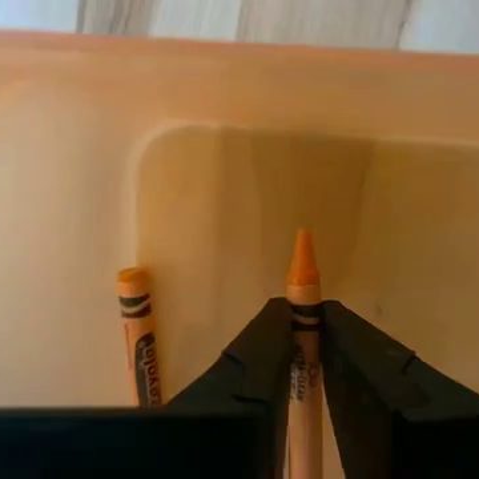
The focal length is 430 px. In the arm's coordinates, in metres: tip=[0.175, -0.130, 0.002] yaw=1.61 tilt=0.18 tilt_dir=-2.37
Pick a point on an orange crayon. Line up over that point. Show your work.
Orange crayon: pixel (304, 277)
Going straight down, the gripper lands at: (309, 298)
Gap right in the image ≈ 0.000 m
Gap up in the image ≈ 0.013 m
Image right, in the arm's axes = (cos(yaw), sin(yaw)) = (cos(1.61), sin(1.61)) = (-0.039, 0.999)
Image up, in the arm's axes = (-sin(yaw), cos(yaw)) = (-0.999, -0.039)
Move = gap right · image right + gap up · image up = 0.000 · (-0.039, 0.999) + 0.013 · (-0.999, -0.039) = (-0.013, -0.001) m
New position = tip + move = (0.175, -0.130) + (-0.013, -0.001) = (0.162, -0.131) m
Length of the move = √((-0.013)² + (-0.001)²) = 0.013 m
Lined up to begin with (within 0.02 m)? 0.013 < 0.02, so yes
